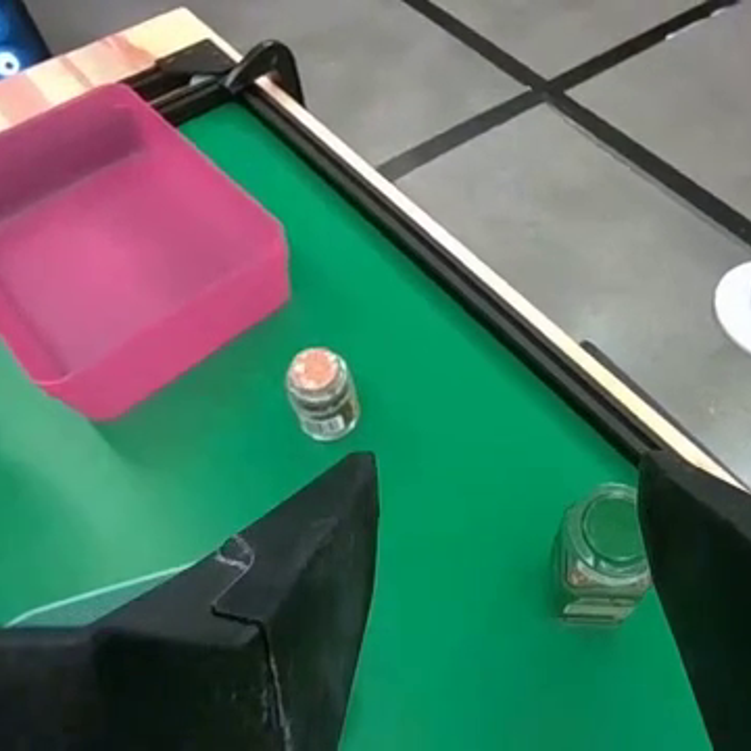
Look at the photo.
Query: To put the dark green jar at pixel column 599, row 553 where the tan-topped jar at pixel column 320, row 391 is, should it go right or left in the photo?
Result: Left
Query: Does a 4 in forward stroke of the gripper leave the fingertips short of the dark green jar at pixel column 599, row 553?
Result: Yes
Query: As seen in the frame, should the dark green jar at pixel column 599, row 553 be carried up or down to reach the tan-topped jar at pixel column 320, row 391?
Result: Up
